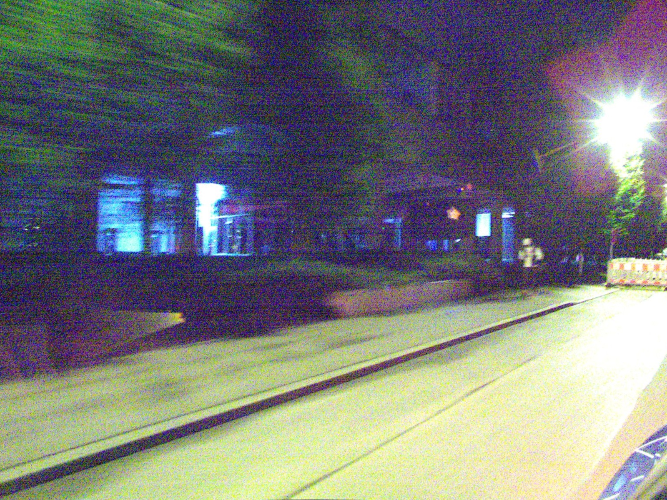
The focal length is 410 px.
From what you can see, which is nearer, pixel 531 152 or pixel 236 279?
pixel 236 279

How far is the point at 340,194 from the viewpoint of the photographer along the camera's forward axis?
9.60 metres

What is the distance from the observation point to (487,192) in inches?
1172

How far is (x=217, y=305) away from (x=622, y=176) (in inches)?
926

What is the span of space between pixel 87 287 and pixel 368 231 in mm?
13885

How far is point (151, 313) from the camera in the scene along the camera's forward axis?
22.0 feet

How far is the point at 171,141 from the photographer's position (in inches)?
253

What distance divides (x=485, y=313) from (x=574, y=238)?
54.8 ft

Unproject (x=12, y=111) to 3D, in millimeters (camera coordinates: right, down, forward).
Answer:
(-3382, -1400, 4206)

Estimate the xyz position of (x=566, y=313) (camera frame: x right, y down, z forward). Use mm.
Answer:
(5772, 1506, 10538)

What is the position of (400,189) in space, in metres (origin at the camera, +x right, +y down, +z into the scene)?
(4.53, -3.94, 28.28)

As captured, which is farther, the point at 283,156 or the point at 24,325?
the point at 283,156

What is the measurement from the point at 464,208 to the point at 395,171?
13346 millimetres

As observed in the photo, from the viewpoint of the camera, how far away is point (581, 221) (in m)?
22.5

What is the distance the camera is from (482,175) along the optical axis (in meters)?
25.0

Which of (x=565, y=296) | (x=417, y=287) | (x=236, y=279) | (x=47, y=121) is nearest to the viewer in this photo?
(x=47, y=121)

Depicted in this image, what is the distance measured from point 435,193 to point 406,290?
22503 mm

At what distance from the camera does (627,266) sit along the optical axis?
61.2 feet

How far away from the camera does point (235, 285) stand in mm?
7339

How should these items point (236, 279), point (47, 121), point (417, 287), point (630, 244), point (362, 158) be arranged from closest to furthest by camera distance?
point (47, 121) → point (236, 279) → point (362, 158) → point (417, 287) → point (630, 244)

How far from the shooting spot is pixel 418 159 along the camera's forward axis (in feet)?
65.0

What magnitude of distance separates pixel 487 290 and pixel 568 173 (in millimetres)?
12144

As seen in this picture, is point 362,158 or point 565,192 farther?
point 565,192
